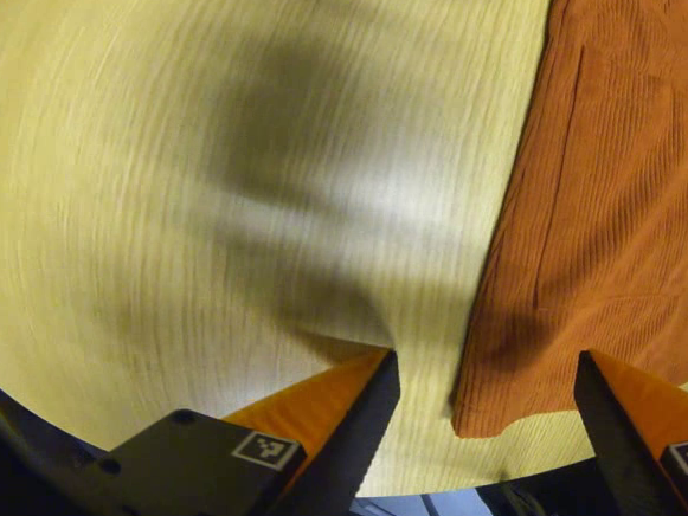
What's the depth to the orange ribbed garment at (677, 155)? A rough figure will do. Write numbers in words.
Fourteen centimetres.
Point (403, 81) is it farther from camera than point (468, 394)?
No.
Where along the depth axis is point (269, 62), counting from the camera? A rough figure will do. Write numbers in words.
Twelve centimetres.
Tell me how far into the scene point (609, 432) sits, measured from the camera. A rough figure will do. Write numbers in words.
Nine centimetres.
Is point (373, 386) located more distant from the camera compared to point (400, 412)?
No.
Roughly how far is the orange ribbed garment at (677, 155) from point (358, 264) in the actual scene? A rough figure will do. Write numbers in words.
Nineteen centimetres.
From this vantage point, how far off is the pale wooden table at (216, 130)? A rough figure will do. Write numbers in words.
Thirteen centimetres.
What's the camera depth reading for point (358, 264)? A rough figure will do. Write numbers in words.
Fifteen centimetres.
